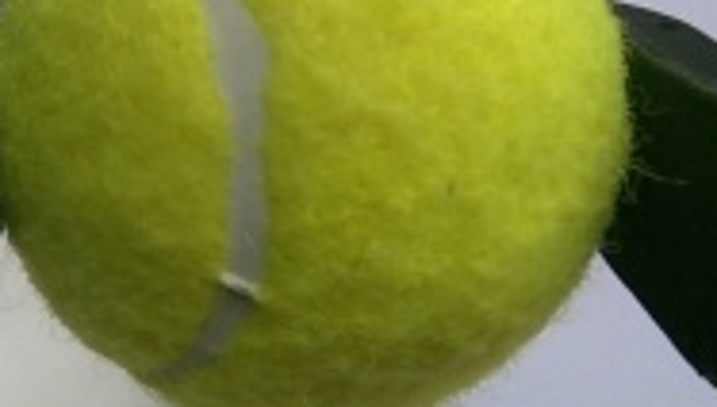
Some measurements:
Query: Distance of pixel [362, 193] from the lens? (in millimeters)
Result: 74 millimeters
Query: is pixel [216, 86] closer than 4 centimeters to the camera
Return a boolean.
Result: false
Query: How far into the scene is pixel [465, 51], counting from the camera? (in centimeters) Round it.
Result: 7 centimeters
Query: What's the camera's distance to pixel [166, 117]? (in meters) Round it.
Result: 0.07 meters
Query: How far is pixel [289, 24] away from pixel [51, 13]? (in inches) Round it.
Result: 1 inch
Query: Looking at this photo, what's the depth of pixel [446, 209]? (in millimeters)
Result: 76 millimeters
